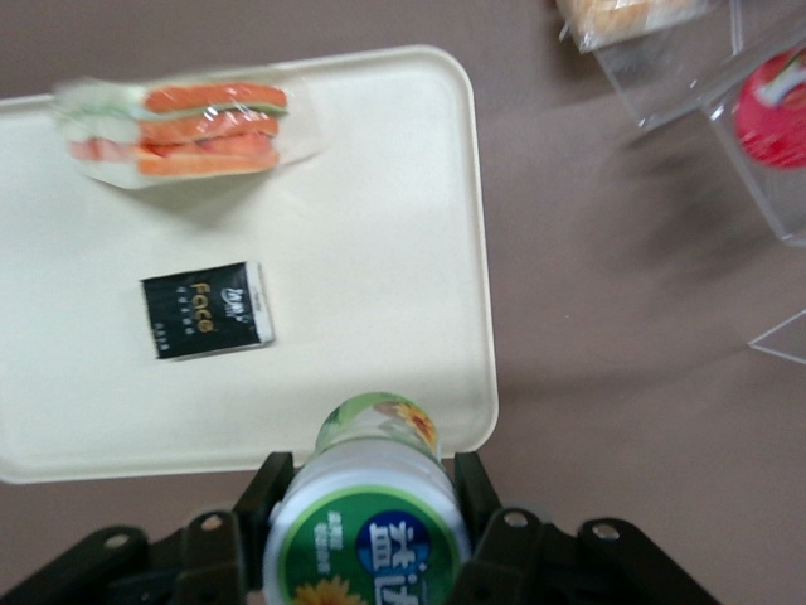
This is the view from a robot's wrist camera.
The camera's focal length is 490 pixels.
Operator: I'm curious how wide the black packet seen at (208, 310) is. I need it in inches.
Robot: Something like 2.9 inches.
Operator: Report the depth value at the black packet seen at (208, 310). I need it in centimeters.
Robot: It's 31.0 centimeters away.
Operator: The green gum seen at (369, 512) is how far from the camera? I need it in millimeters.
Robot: 117 millimeters from the camera.
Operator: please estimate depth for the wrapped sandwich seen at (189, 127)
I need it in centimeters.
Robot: Depth: 25.1 centimeters.
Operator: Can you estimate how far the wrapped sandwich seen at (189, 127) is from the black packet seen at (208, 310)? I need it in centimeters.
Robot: About 11.4 centimeters, straight-line.
